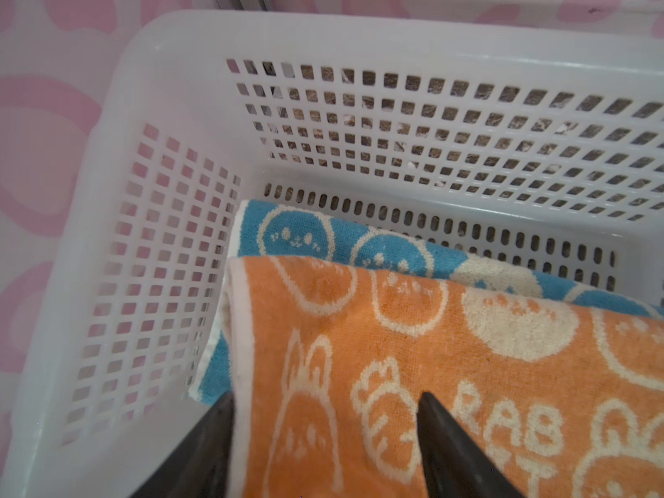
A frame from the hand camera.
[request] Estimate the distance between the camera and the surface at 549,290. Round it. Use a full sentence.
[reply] The distance between the camera and the surface at 549,290 comes out to 15 centimeters.
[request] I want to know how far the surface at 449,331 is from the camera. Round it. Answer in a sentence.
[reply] Measured from the camera, the surface at 449,331 is 15 centimeters away.
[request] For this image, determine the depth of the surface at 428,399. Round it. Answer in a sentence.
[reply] The z-distance from the camera to the surface at 428,399 is 9 centimeters.
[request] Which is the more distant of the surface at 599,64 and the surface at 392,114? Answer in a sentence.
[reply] Given the surface at 599,64 and the surface at 392,114, the farther one from the lens is the surface at 392,114.
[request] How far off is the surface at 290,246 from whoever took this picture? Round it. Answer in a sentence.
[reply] In this image, the depth of the surface at 290,246 is roughly 17 centimeters.
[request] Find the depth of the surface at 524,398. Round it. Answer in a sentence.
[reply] From the viewpoint of this photo, the surface at 524,398 is 14 centimeters away.
